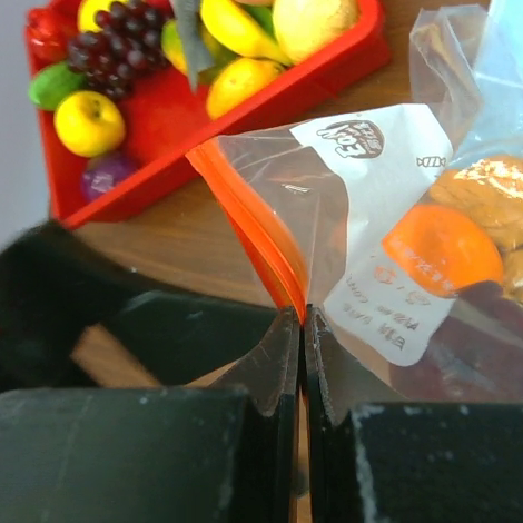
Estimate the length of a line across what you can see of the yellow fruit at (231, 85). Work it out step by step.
Physical size ≈ 7.3 cm
Opposite edges: (206, 103), (270, 60)
Apparent size = √((270 − 206)² + (103 − 60)²) = 77 px
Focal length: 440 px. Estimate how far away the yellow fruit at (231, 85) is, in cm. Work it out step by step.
Distance = focal length × physical size ÷ apparent size = 440 × 7.3 ÷ 77 = 41.7 cm
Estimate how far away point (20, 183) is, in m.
0.65
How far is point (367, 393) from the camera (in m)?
0.08
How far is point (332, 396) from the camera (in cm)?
7.7
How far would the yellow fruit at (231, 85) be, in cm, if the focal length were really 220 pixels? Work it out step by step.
Distance = focal length × physical size ÷ apparent size = 220 × 7.3 ÷ 77 = 20.9 cm
